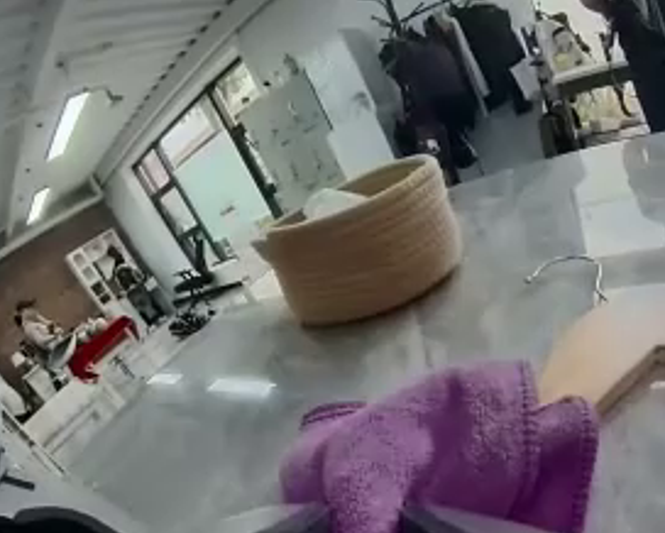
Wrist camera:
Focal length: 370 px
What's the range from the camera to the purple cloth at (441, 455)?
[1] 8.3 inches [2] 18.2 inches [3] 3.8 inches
3
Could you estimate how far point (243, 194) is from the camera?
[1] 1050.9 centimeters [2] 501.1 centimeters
2
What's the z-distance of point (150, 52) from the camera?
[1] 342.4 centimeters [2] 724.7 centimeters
1
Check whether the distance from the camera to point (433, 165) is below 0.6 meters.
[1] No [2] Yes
2
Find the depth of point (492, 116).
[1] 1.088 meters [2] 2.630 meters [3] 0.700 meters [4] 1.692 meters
2
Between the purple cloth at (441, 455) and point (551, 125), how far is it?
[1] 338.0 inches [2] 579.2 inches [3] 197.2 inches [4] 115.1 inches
4
